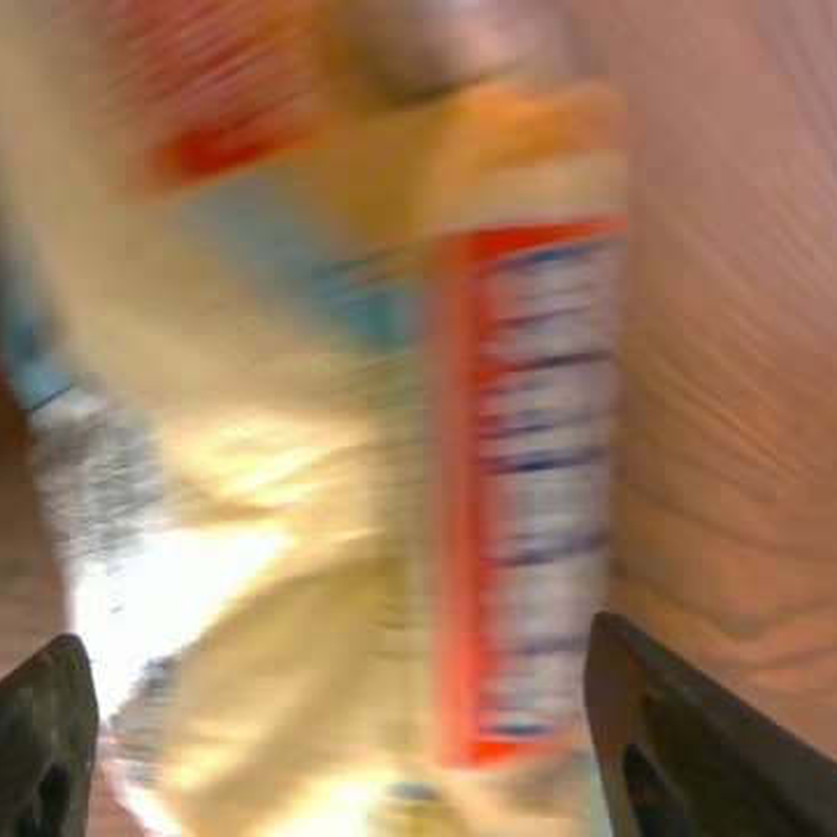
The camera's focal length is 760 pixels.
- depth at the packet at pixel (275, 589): 6 inches
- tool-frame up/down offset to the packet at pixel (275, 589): down 1 inch
